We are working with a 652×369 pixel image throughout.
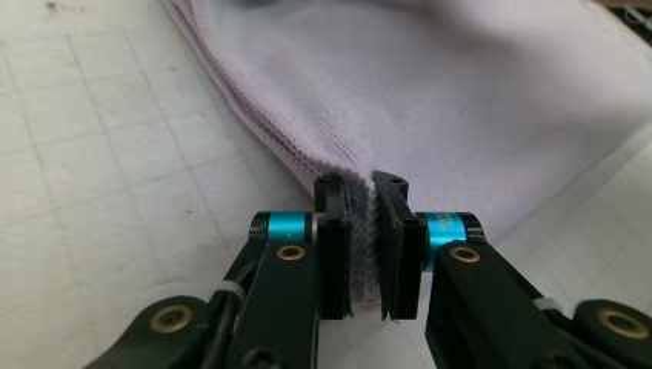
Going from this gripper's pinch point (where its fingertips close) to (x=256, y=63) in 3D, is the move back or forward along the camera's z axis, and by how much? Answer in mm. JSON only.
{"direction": "forward", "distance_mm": 20}

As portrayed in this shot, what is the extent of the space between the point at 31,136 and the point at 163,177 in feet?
0.135

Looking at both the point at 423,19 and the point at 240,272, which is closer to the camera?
the point at 240,272

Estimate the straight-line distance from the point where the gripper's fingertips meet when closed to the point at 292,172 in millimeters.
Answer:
24

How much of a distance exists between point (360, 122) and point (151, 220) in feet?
0.279

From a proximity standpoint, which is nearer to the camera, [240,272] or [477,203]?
[240,272]

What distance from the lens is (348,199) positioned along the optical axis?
95 mm

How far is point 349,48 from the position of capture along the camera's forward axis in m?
0.168

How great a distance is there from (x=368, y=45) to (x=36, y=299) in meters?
0.167

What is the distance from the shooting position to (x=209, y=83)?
5.09 inches

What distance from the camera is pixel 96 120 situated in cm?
11.4

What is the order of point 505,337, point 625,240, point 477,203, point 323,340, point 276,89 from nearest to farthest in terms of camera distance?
1. point 505,337
2. point 323,340
3. point 276,89
4. point 477,203
5. point 625,240

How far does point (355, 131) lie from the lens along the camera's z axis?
0.127 m

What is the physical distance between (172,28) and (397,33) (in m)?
0.117

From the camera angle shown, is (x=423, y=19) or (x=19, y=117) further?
(x=423, y=19)

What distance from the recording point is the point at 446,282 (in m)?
0.065

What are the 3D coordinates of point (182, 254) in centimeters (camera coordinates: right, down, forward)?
(-4.4, 2.2, 10.2)

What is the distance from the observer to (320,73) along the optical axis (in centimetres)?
14.7

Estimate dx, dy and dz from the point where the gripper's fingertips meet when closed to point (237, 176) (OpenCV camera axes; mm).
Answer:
(-42, -9, 8)

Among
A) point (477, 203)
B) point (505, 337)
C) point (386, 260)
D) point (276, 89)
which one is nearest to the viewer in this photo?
point (505, 337)

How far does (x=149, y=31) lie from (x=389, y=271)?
139 mm

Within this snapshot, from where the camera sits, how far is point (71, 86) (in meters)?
0.117

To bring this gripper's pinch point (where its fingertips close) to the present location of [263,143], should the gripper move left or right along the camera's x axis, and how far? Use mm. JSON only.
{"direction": "left", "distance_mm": 32}

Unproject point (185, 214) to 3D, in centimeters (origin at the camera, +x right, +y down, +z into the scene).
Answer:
(-4.6, 1.0, 10.9)

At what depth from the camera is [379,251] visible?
0.088 metres

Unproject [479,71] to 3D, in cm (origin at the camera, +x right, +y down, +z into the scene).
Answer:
(9.1, -6.6, 19.7)
